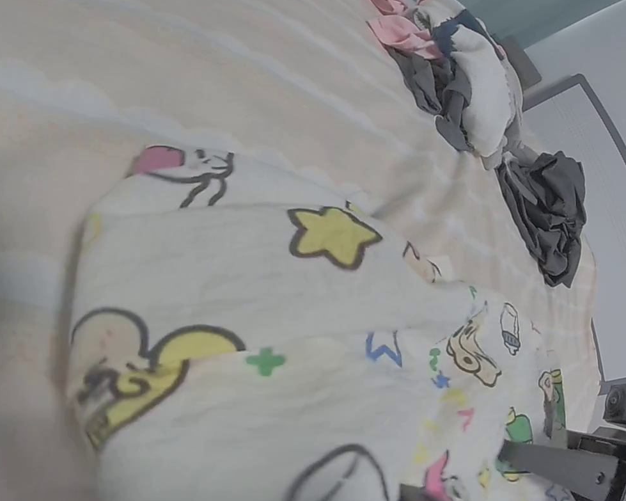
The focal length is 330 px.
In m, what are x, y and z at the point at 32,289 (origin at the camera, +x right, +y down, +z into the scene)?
(-0.077, 0.007, 0.073)

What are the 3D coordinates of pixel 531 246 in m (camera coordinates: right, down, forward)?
(0.394, -0.023, 0.549)

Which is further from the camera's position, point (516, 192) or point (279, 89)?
point (516, 192)

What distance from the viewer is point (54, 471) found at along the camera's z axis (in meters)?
0.056

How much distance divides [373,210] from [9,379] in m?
0.194

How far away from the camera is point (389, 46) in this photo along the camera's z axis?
0.404 m

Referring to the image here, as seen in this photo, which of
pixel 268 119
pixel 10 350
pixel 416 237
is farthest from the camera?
pixel 416 237

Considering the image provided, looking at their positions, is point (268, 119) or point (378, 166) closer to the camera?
point (268, 119)

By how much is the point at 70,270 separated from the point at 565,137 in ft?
6.443

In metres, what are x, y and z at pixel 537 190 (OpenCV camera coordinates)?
(0.423, -0.129, 0.575)

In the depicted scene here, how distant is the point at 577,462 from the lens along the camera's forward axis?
0.423 feet

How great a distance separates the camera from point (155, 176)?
11.4 cm

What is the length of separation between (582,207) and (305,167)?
2.297 feet

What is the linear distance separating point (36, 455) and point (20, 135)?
101 millimetres

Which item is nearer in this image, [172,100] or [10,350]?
[10,350]

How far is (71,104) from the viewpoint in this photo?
106 millimetres

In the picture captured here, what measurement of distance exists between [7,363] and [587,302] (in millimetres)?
1422

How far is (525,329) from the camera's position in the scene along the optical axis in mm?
253

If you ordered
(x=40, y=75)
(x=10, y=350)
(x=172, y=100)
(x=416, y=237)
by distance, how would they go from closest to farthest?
(x=10, y=350) < (x=40, y=75) < (x=172, y=100) < (x=416, y=237)

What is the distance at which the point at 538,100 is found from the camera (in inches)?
60.87

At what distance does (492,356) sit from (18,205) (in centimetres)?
26.0

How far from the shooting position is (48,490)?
2.08 inches

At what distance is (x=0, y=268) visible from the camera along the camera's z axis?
0.070 meters
